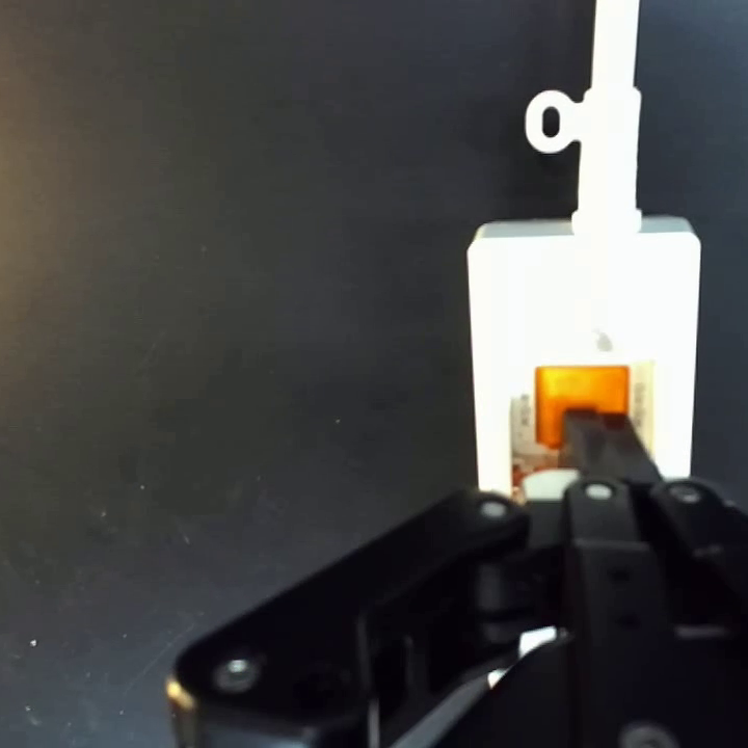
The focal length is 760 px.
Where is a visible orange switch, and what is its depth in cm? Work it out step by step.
Location: (589, 388)
Edges: (536, 408), (628, 406)
Size in pixels = √((628 - 536)² + (408 - 406)²) = 92 px
True size ≈ 2.1 cm
Distance from the camera = focal length × true size / size in pixels = 760 × 2.1 / 92 = 17.3 cm
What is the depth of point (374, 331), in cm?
21.7
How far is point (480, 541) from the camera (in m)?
0.112
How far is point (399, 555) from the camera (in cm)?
10.8
